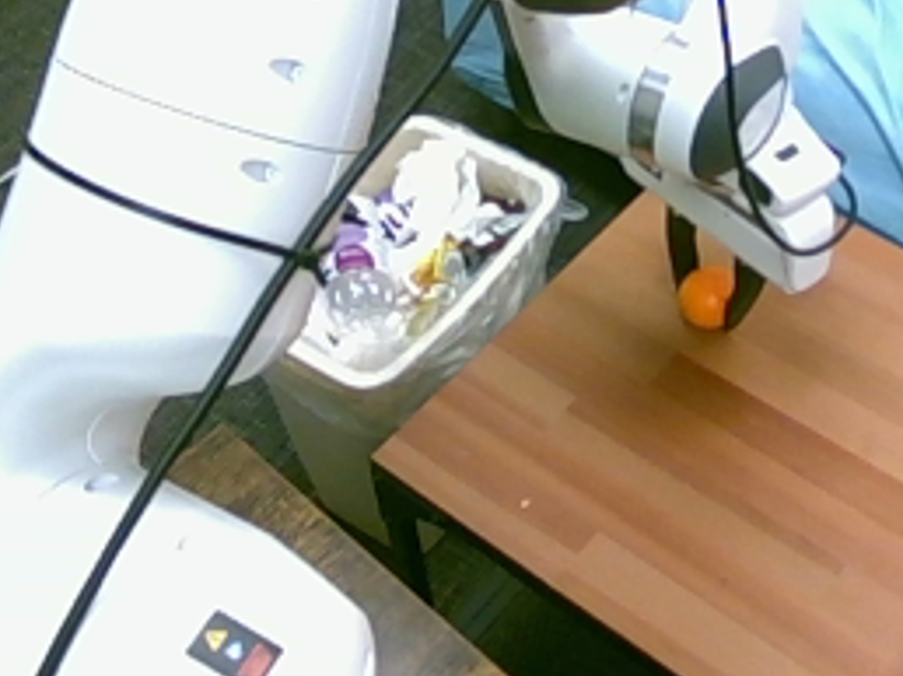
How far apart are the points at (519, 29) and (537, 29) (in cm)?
1.1
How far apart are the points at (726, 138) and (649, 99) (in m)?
0.055
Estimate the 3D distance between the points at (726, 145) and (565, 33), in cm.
12.8
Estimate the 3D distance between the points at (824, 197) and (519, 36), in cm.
28.0
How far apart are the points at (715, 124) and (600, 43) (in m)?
0.096
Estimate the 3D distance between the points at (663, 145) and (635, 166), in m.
0.238
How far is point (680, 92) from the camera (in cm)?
88.8
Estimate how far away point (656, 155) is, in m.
0.916
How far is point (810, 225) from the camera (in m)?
1.011
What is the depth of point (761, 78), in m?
0.899
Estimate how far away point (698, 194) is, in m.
1.086
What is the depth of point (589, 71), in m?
0.911
